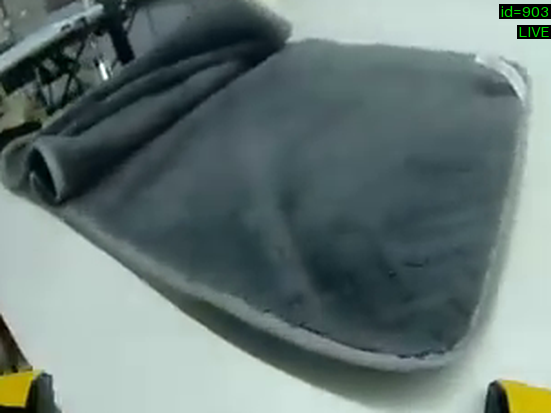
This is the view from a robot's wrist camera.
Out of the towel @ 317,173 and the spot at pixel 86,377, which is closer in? the spot at pixel 86,377
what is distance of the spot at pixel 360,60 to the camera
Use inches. The depth is 13.5 inches.
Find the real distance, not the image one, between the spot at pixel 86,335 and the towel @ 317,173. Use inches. That's roughly 6.1 inches.
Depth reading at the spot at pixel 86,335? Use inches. About 6.9 inches from the camera.
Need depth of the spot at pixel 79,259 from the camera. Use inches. The spot at pixel 79,259 sits about 8.9 inches away.
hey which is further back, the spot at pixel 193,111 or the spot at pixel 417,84 The farther one is the spot at pixel 193,111.
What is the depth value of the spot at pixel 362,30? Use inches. It's 18.6 inches away.
